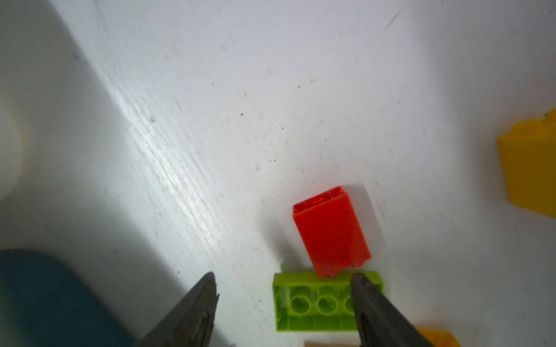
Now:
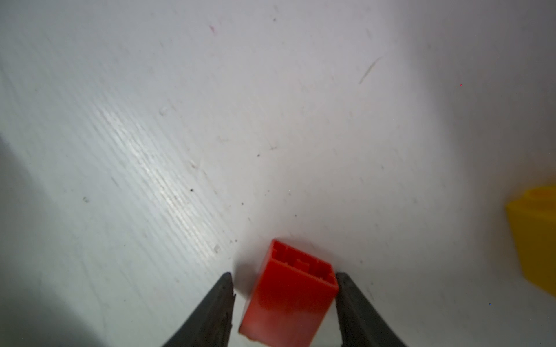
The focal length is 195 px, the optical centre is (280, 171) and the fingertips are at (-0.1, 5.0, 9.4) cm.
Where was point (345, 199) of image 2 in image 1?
[366, 128]
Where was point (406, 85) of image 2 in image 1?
[421, 33]
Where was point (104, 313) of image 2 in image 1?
[157, 222]
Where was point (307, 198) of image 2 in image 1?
[336, 126]
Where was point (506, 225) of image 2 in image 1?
[496, 156]
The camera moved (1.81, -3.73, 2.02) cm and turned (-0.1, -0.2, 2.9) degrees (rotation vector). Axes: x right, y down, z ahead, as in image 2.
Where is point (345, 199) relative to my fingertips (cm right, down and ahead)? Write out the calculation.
Match in image 1: (366, 128)
Lens distortion: small
Corrected for the turn = (366, 128) rotated by (0.1, 0.2, -2.9) degrees = (365, 123)
Disparity in y = 123 - 199 = -76 px
Pixels from centre = 123 - 171 = -48 px
Depth = (focal length * move down - pixels from centre * move ahead) / disparity = (195 * (-3.73) - (-48) * 2.02) / (-76) = (-727.35 - (-96.96)) / (-76) = -630.39 / (-76) = 8.3 cm
Right of the camera = (x - centre x) * depth / focal length = (345 - 280) * 8.3 / 195 = 2.8 cm
Down from the camera = (y - centre y) * depth / focal length = (199 - 171) * 8.3 / 195 = 1.2 cm
Offset = (right, down, depth) - fingertips = (2.8, 1.2, 8.3) - (-0.1, 5.0, 9.4) = (2.9, -3.8, -1.1) cm
Between the fingers? no
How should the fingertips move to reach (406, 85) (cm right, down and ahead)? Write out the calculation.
Match in image 1: (421, 33)
Lens distortion: small, but non-square pixels can throw off triangulation
Depth ≈ 7.8 cm
Right of the camera ≈ 5.1 cm
Down from the camera ≈ -3.3 cm
Offset = (right, down, depth) - fingertips = (5.1, -3.3, 7.8) - (-0.1, 5.0, 9.4) = (5.2, -8.3, -1.6) cm
Between the fingers? no
